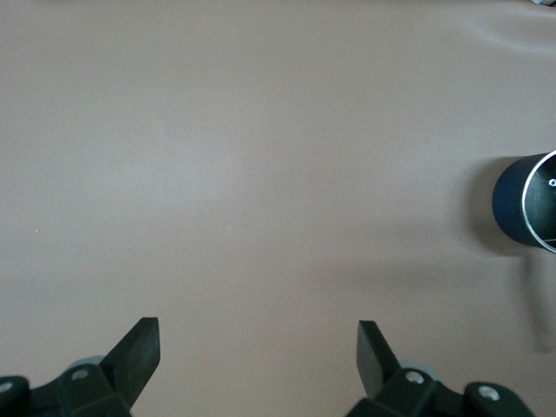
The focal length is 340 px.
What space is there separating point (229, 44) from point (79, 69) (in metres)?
0.272

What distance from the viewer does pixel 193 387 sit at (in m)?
0.612

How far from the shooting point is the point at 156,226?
0.603 m

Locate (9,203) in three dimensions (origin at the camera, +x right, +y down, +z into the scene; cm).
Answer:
(-49.2, -1.6, 60.6)

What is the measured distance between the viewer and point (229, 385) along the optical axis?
610 mm

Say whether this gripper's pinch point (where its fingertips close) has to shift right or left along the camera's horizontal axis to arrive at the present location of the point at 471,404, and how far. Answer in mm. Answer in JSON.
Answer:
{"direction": "right", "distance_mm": 65}

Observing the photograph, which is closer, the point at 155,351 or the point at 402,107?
the point at 155,351

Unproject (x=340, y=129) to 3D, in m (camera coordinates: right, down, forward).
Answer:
(0.106, -0.146, 0.590)

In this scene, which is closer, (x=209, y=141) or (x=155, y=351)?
(x=155, y=351)

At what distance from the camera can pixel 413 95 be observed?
58.5 cm

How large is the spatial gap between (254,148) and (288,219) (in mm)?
139

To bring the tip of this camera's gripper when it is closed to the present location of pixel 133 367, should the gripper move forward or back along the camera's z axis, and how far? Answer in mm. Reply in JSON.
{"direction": "back", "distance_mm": 41}

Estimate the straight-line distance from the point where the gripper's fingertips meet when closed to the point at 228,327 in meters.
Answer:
0.473

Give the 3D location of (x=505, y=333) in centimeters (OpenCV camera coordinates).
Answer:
(40.1, 21.6, 59.6)

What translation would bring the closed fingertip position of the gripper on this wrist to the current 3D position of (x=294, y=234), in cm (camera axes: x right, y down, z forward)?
(3.5, -2.2, 43.4)

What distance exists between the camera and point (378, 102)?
1.925 ft

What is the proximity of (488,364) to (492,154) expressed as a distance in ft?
1.230

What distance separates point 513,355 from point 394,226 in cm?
31.6

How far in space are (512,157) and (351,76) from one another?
1.038 ft

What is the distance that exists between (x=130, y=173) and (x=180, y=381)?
0.390 m

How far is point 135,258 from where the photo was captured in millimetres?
606

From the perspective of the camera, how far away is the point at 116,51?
59.1 cm

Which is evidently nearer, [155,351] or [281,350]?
[155,351]

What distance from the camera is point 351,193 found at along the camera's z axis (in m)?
0.593

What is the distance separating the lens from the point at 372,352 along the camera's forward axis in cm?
12.5
